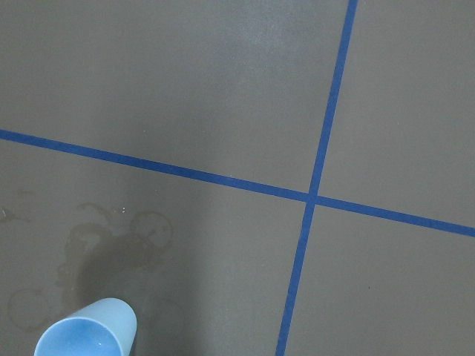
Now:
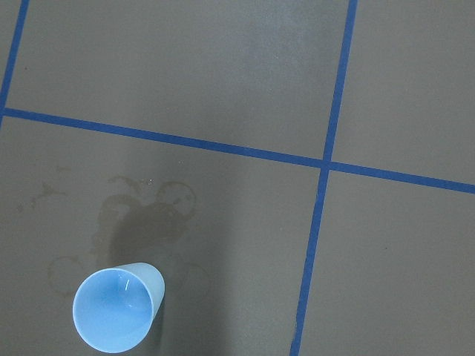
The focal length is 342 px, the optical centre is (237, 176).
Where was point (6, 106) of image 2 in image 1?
out of view
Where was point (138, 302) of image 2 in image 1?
[106, 341]
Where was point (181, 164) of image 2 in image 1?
[157, 192]
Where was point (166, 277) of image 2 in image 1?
[139, 312]
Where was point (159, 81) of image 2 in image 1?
[136, 100]
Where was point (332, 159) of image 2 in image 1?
[319, 193]
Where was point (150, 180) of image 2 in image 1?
[123, 209]
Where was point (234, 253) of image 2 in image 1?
[212, 289]
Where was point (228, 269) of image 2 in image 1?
[204, 306]
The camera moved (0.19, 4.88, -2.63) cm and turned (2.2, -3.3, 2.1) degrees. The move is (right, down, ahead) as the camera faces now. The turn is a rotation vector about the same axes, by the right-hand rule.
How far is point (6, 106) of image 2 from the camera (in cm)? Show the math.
In image 1: out of view, so can't triangulate
Depth by eye ~ 41.3 cm
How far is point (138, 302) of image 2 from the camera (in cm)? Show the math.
In image 1: (106, 341)
Lens distortion: small
With the camera's turn undone = (106, 341) rotated by (-2.2, 3.3, -2.1) degrees = (132, 358)
Disparity in y = 358 - 302 = 56 px
Pixels from centre = 358 - 176 = 182 px
Depth = (focal length * move down - pixels from centre * move ahead) / disparity = (342 * 4.88 - 182 * (-2.63)) / 56 = (1668.96 - (-478.66)) / 56 = 2147.62 / 56 = 38.4 cm
